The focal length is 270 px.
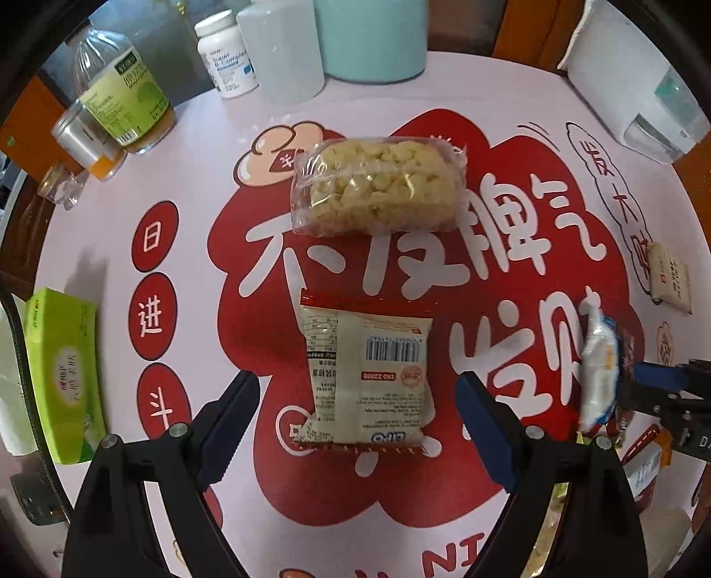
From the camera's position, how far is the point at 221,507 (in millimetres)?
125

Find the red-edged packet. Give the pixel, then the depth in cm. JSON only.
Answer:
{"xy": [365, 371], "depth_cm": 12.5}

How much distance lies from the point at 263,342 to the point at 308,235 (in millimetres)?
68

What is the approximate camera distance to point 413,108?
7.50 inches

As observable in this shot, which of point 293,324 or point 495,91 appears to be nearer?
point 293,324

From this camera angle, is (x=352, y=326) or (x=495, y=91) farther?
(x=495, y=91)

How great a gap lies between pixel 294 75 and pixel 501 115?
196 millimetres

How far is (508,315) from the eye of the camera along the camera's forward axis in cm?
14.7

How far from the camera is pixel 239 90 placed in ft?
0.650

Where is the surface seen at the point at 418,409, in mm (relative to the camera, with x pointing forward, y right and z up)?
(126, 32, -54)

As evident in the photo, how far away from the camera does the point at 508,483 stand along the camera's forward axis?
0.055 metres

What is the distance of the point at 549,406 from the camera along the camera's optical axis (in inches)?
5.21

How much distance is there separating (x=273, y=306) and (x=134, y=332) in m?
0.119

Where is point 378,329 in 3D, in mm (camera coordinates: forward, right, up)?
(131, 12, -14)

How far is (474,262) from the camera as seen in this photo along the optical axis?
15.6 centimetres

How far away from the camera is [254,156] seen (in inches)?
7.22

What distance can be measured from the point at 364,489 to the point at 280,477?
4.9 cm

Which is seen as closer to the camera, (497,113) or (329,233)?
(329,233)

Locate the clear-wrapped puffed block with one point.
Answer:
(378, 187)
